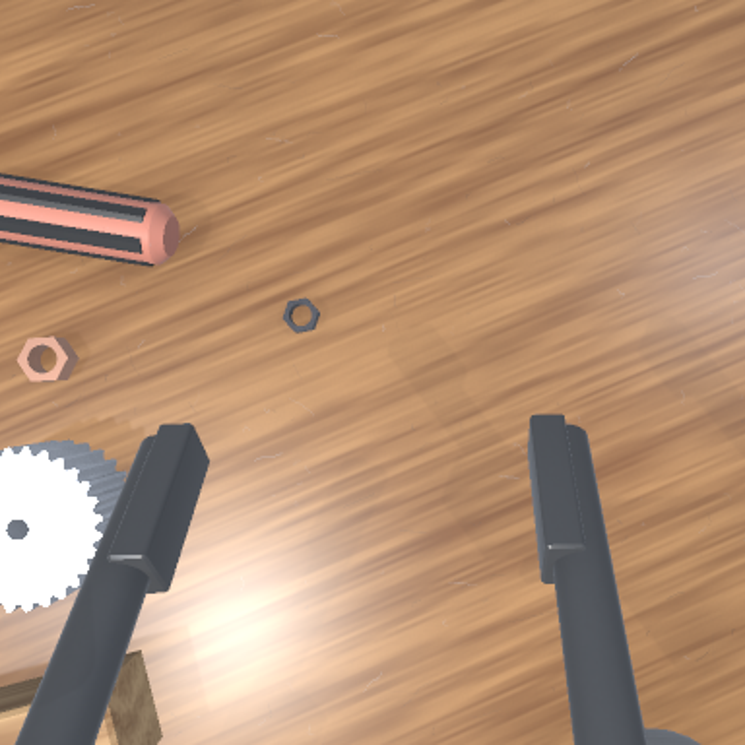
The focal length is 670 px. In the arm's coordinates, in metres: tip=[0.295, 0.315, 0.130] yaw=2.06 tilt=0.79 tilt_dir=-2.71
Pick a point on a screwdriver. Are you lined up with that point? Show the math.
Screwdriver: pixel (68, 218)
Spot straight below the gripper: (387, 417)
Gap right in the picture ≈ -0.088 m
Gap up in the picture ≈ 0.059 m
Picture right, in the arm's axes = (cos(yaw), sin(yaw)) = (cos(2.06), sin(2.06)) = (-0.470, 0.883)
Picture up, in the arm's axes = (-sin(yaw), cos(yaw)) = (-0.883, -0.470)
Move = gap right × picture right + gap up × picture up = -0.088 × (-0.470, 0.883) + 0.059 × (-0.883, -0.470) = (-0.011, -0.105) m
Goal = tip + move = (0.295, 0.315) + (-0.011, -0.105) = (0.284, 0.210) m
Length of the move = √((-0.011)² + (-0.105)²) = 0.106 m
Lined up (within 0.02 m)? 0.106 ≥ 0.02, so no
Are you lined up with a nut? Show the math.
Nut: pixel (290, 315)
Spot straight below the gripper: (387, 417)
Gap right in the picture ≈ -0.029 m
Gap up in the picture ≈ 0.033 m
Picture right, in the arm's axes = (cos(yaw), sin(yaw)) = (cos(2.06), sin(2.06)) = (-0.470, 0.883)
Picture up, in the arm's axes = (-sin(yaw), cos(yaw)) = (-0.883, -0.470)
Move = gap right × picture right + gap up × picture up = -0.029 × (-0.470, 0.883) + 0.033 × (-0.883, -0.470) = (-0.016, -0.041) m
Goal = tip + move = (0.295, 0.315) + (-0.016, -0.041) = (0.279, 0.274) m
Length of the move = √((-0.016)² + (-0.041)²) = 0.044 m
Lined up (within 0.02 m)? 0.044 ≥ 0.02, so no
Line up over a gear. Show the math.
Gear: pixel (53, 511)
Spot straight below the gripper: (387, 417)
Gap right in the picture ≈ -0.091 m
Gap up in the picture ≈ -0.022 m
Picture right, in the arm's axes = (cos(yaw), sin(yaw)) = (cos(2.06), sin(2.06)) = (-0.470, 0.883)
Picture up, in the arm's axes = (-sin(yaw), cos(yaw)) = (-0.883, -0.470)
Move = gap right × picture right + gap up × picture up = -0.091 × (-0.470, 0.883) + (-0.022) × (-0.883, -0.470) = (0.062, -0.070) m
Goal = tip + move = (0.295, 0.315) + (0.062, -0.070) = (0.357, 0.245) m
Length of the move = √(0.062² + (-0.070)²) = 0.094 m
Lined up before the move (within 0.02 m)? 0.094 ≥ 0.02, so no
